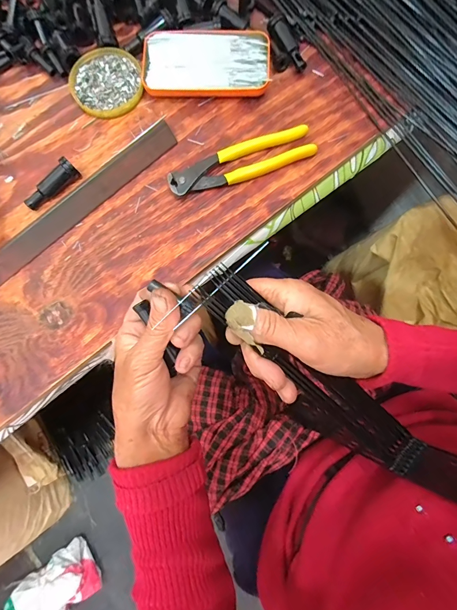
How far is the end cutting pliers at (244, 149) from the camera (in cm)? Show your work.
Opposite edges: (172, 192), (315, 144)
Actual size across the view ≈ 16.7 cm
Size in pixels = √((315 − 172)² + (192 − 144)²) = 151 px
Focal length ≈ 340 px
Distance from the camera = focal length × actual size ÷ size in pixels = 340 × 16.7 ÷ 151 = 37.6 cm
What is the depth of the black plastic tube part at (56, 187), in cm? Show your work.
Opposite edges: (72, 165), (29, 208)
Actual size across the view ≈ 6.7 cm
Size in pixels = √((72 − 29)² + (208 − 165)²) = 61 px
Distance from the camera = focal length × actual size ÷ size in pixels = 340 × 6.7 ÷ 61 = 37.3 cm
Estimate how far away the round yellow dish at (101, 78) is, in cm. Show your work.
Opposite edges: (68, 82), (142, 82)
Actual size across the view ≈ 8.8 cm
Size in pixels = 142 − 68 = 74 px
Distance from the camera = focal length × actual size ÷ size in pixels = 340 × 8.8 ÷ 74 = 40.4 cm
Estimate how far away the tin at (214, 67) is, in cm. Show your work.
Opposite edges: (142, 63), (270, 63)
Actual size across the view ≈ 14.8 cm
Size in pixels = 270 − 142 = 128 px
Distance from the camera = focal length × actual size ÷ size in pixels = 340 × 14.8 ÷ 128 = 39.3 cm
